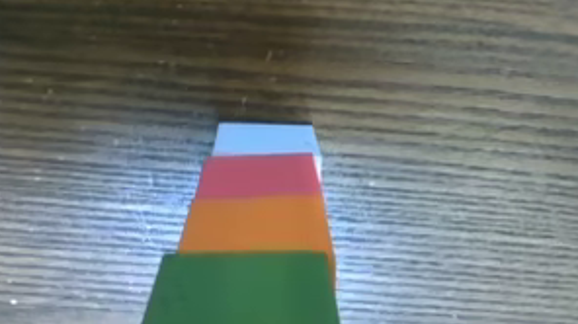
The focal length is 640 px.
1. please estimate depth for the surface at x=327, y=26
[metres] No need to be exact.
0.17
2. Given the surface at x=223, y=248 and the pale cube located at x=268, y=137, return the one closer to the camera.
surface at x=223, y=248
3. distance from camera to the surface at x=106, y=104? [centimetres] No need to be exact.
17
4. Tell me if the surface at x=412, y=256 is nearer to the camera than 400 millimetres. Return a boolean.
true
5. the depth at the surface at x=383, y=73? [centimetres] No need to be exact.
17
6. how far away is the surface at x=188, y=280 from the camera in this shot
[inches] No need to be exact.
4
